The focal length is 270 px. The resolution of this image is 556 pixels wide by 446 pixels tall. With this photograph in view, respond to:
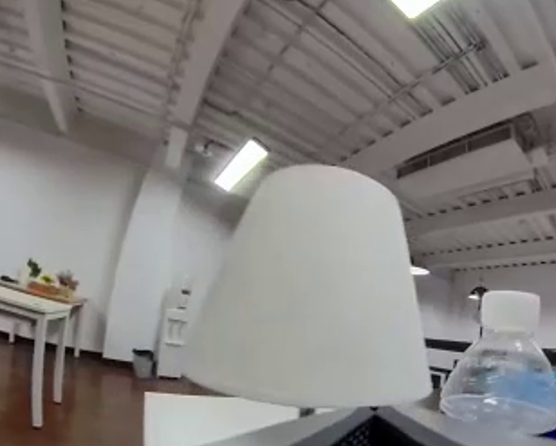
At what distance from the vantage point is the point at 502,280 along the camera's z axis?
155.52 inches

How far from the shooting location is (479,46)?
1.404 metres

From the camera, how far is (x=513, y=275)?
3799 millimetres

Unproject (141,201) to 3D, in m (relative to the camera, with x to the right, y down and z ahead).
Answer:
(-1.681, -0.294, 3.448)

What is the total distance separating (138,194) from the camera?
361.1 cm

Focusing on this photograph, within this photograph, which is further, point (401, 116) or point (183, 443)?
point (401, 116)

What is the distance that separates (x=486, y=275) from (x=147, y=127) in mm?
6198

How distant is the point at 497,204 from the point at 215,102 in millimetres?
3609

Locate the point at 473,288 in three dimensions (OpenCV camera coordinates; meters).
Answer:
(3.788, 1.201, 4.292)

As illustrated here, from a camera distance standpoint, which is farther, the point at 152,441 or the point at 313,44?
the point at 313,44

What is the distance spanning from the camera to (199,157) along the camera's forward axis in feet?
13.009

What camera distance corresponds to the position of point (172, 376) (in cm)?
292.5

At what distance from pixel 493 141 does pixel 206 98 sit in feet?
8.963

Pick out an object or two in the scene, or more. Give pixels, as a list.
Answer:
- lamp (313, 280)
- water bottle (500, 378)

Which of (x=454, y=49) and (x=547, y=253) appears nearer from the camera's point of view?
(x=454, y=49)

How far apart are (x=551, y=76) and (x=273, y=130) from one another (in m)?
2.611

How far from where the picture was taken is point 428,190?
2729mm

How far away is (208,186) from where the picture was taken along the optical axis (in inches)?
156.18
